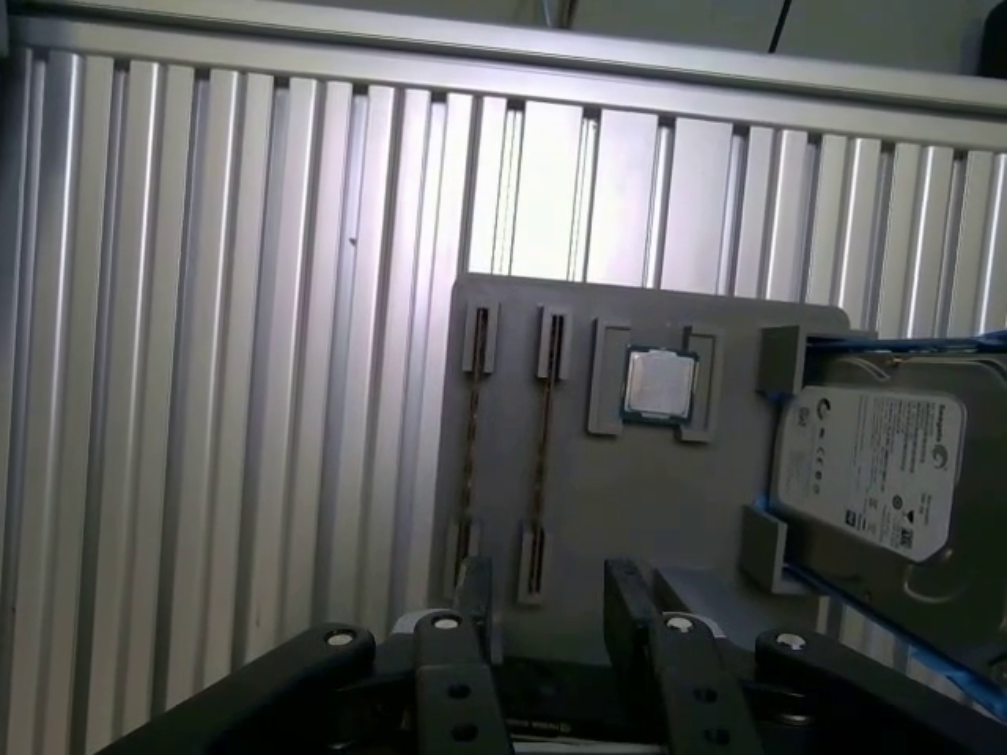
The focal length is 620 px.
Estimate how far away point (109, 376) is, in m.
0.32
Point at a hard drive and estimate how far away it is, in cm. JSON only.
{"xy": [889, 464], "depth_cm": 23.2}
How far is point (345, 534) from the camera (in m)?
0.32
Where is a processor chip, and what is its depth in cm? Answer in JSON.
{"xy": [658, 373], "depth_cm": 30.6}
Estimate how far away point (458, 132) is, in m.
0.32
